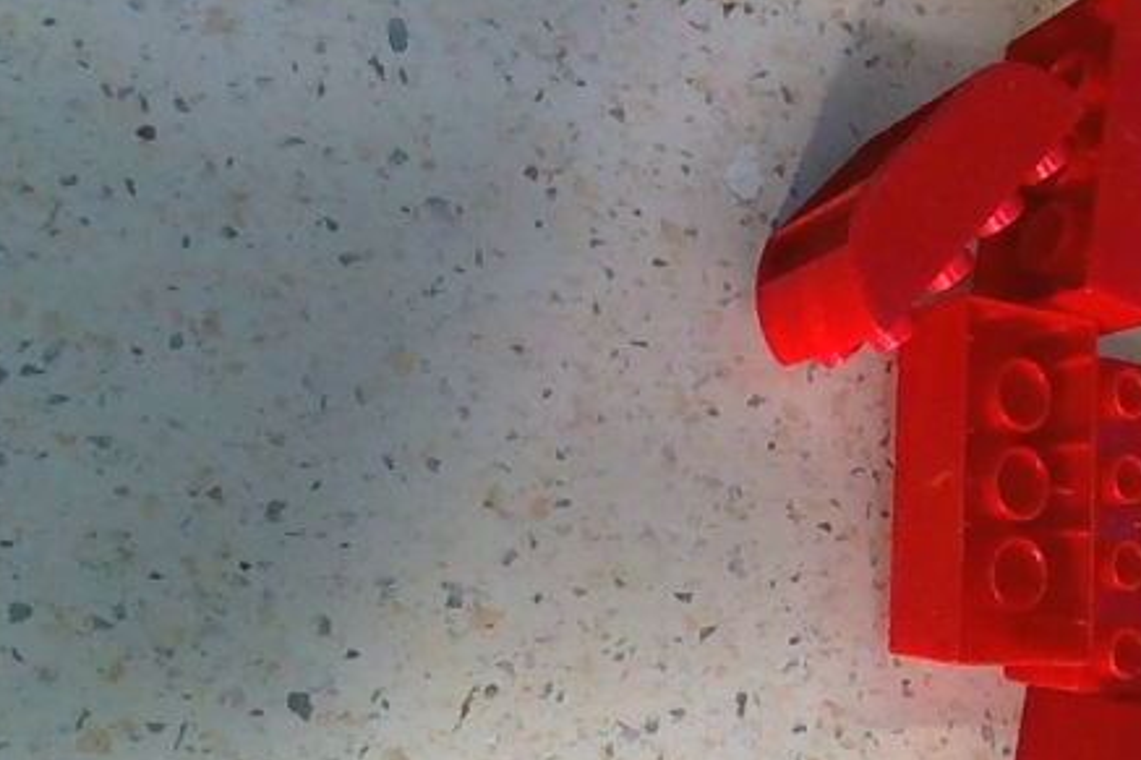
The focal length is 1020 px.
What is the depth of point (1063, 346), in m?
0.19
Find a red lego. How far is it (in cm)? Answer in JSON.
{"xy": [881, 241], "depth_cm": 15.9}
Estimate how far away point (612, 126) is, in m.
0.18
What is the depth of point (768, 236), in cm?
18.7
